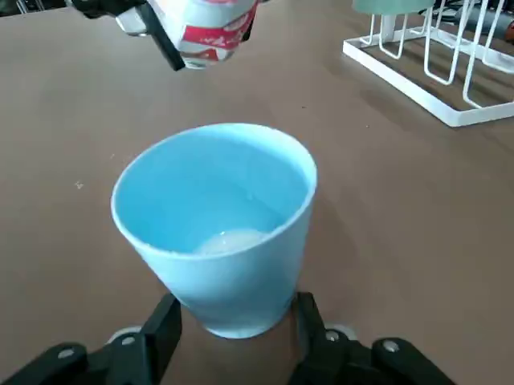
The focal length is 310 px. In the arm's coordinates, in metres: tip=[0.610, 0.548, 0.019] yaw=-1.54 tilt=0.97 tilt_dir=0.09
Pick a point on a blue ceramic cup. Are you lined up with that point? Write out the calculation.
Blue ceramic cup: at (217, 217)
Going straight down, the gripper lands at: (244, 314)
Offset right in the picture: about -0.011 m
Offset up in the picture: about 0.035 m
Picture right, in the arm's axes = (cos(yaw), sin(yaw)) = (cos(-1.54), sin(-1.54)) = (0.031, -1.000)
Picture up, in the arm's axes = (-sin(yaw), cos(yaw)) = (1.000, 0.031)
Move = offset right * picture right + offset up * picture up = -0.011 * (0.031, -1.000) + 0.035 * (1.000, 0.031) = (0.035, 0.012) m
New position = tip + move = (0.610, 0.548) + (0.035, 0.012) = (0.645, 0.560) m
Distance to move = sqrt(0.035^2 + 0.012^2) = 0.037 m
Lined up (within 0.02 m)? 0.037 >= 0.02, so no
